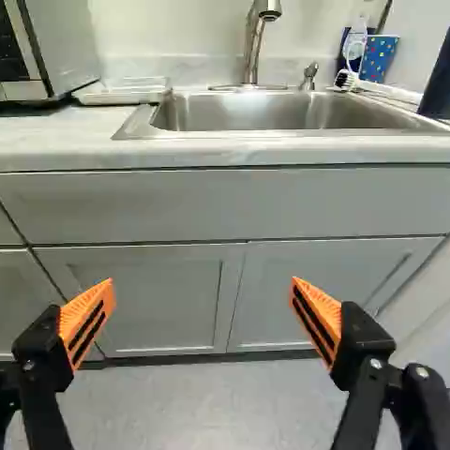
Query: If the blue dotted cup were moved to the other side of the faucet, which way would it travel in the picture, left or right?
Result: left
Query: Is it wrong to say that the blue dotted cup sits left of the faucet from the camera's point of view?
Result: yes
